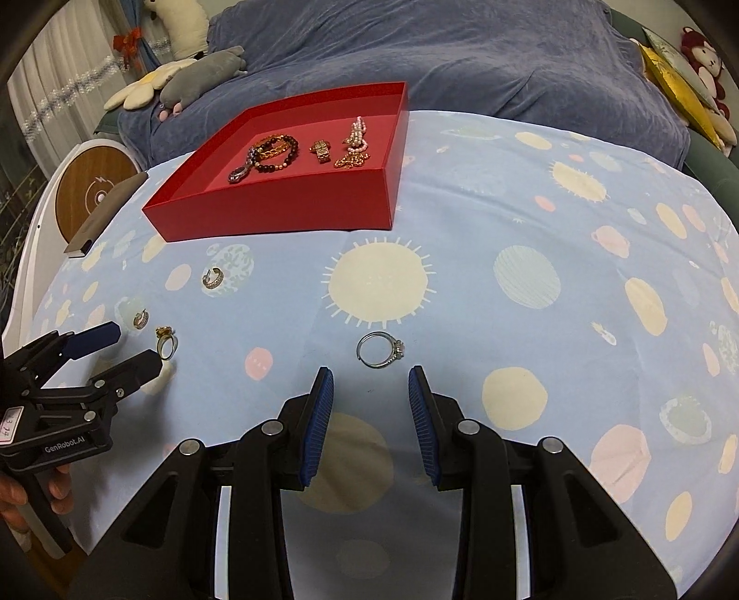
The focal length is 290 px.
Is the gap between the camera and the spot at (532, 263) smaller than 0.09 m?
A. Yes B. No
B
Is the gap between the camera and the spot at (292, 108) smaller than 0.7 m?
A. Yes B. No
A
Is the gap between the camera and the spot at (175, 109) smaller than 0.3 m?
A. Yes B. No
B
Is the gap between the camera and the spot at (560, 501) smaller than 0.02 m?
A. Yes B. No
B
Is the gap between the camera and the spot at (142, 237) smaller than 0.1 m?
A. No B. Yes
A
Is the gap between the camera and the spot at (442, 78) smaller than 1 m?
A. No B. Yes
B
